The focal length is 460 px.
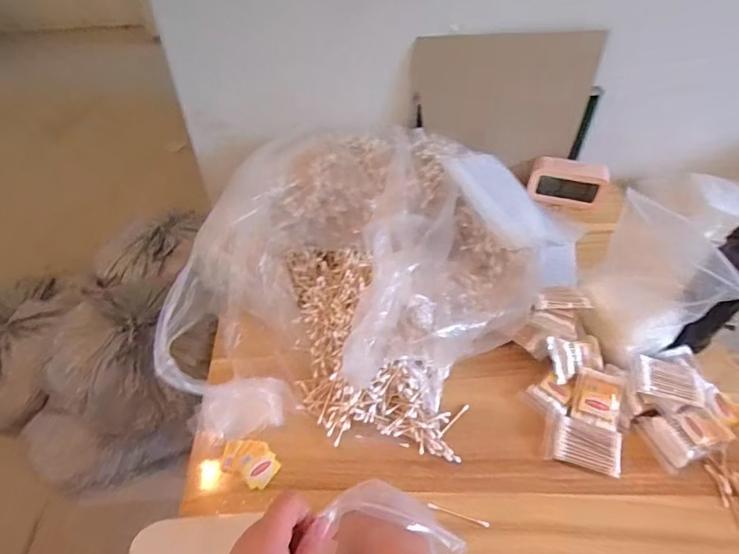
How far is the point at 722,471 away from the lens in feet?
1.976

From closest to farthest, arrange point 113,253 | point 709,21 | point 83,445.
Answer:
point 83,445
point 113,253
point 709,21

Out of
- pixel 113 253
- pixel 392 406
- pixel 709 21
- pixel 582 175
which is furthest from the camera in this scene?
pixel 709 21

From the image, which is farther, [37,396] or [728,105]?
[728,105]

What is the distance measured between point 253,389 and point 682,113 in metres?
2.061

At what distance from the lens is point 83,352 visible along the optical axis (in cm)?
94.6

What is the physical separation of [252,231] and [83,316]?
576 millimetres

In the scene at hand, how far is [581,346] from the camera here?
66.8 centimetres

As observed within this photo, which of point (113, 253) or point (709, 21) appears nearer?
point (113, 253)

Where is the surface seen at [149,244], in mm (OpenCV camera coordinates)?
(-628, -95, 1283)

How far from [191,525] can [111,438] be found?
56.2 centimetres

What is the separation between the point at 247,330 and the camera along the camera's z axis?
0.679 metres

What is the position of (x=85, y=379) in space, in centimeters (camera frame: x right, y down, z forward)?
(-59.8, 21.4, 93.6)

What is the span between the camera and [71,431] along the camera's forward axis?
0.986m

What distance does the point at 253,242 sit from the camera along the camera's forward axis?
68.2cm

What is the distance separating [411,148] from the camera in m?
0.790

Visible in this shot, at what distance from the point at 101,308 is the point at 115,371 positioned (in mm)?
173

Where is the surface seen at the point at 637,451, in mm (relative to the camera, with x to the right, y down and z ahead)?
(336, 220, 613)

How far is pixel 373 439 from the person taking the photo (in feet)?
2.050

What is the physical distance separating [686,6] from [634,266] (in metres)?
1.688

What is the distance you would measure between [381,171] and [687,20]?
1.713 metres

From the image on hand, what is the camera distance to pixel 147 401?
0.934 meters
